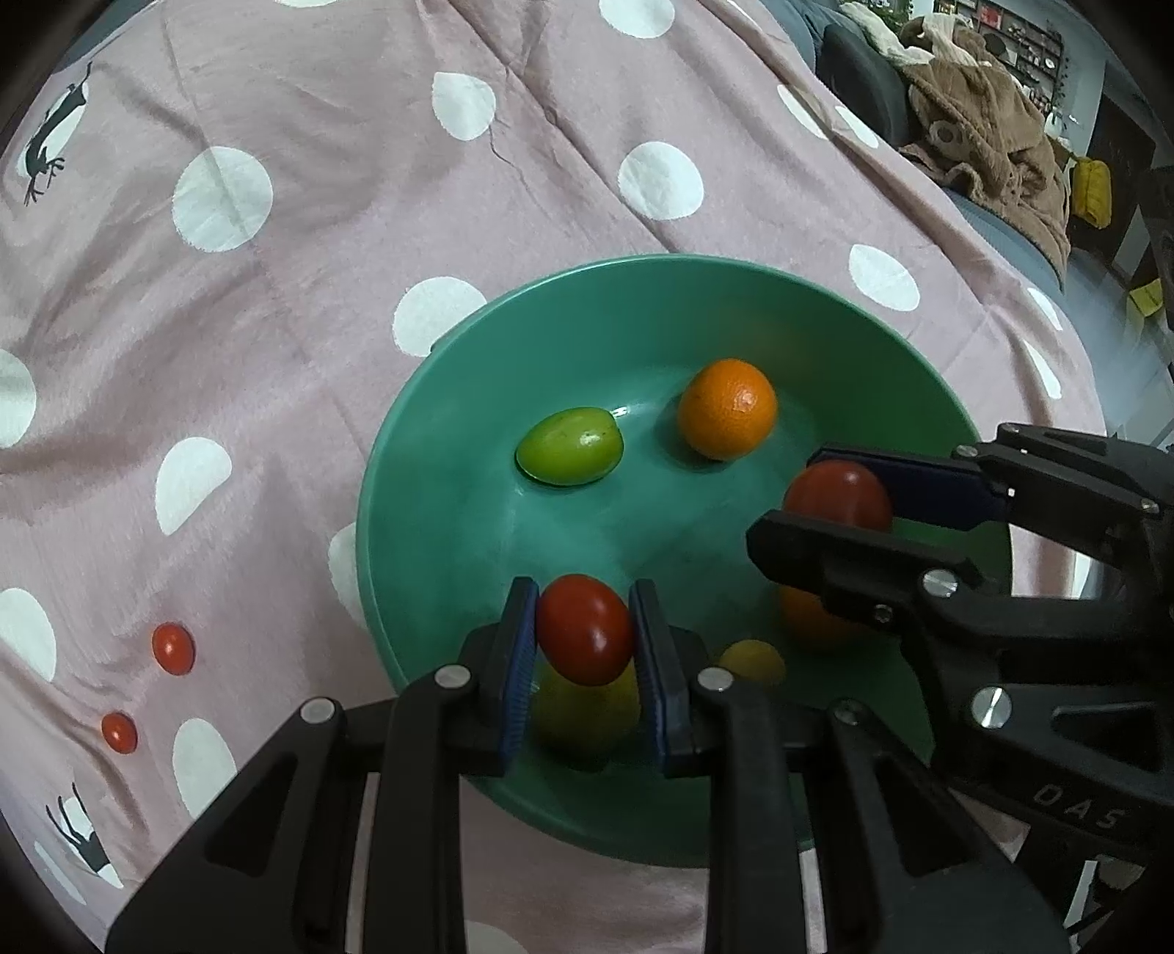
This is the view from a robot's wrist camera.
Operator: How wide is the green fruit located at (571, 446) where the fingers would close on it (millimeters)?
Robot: 33 mm.
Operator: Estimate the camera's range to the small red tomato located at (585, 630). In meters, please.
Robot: 0.102 m.
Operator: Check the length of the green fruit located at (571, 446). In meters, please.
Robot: 0.047 m.
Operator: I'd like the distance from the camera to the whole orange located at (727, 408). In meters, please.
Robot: 0.176 m.
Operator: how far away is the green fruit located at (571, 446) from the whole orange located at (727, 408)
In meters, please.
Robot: 0.066 m.
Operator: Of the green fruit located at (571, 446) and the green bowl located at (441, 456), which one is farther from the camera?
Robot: The green fruit.
